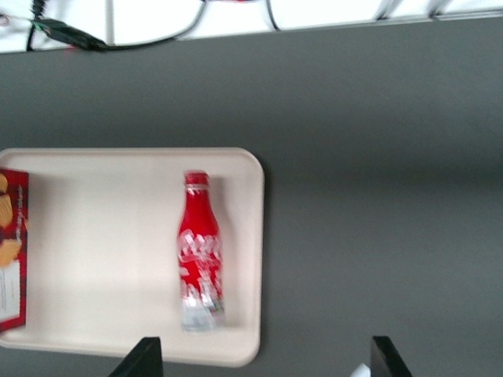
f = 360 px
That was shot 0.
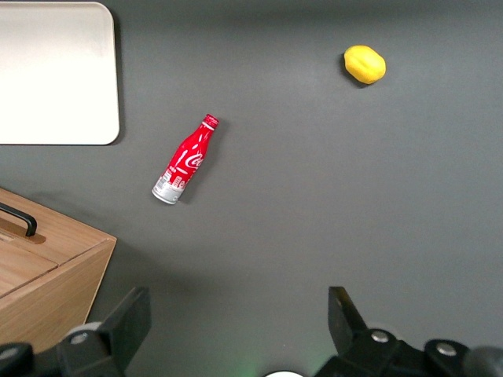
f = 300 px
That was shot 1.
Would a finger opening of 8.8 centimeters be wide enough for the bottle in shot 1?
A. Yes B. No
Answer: A.
